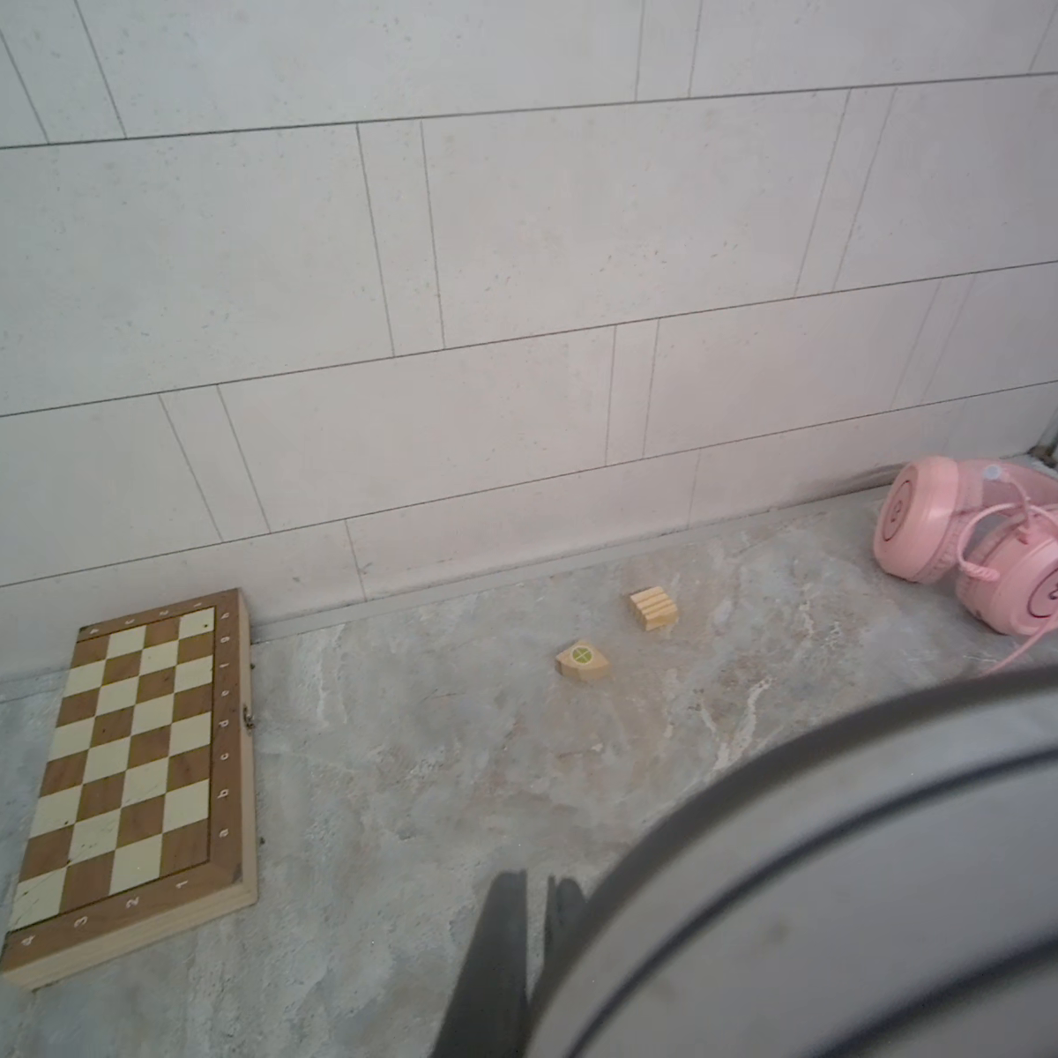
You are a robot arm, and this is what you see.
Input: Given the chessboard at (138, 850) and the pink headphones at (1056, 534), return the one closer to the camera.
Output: The chessboard is closer.
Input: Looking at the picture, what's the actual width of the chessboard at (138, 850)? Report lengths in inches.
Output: About 5.3 inches, judging by the image.
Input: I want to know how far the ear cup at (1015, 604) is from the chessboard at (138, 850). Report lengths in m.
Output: 0.621 meters or so.
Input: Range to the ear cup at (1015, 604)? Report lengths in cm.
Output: It's 44.9 centimeters away.
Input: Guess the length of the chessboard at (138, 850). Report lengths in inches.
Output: 9.3 inches or so.
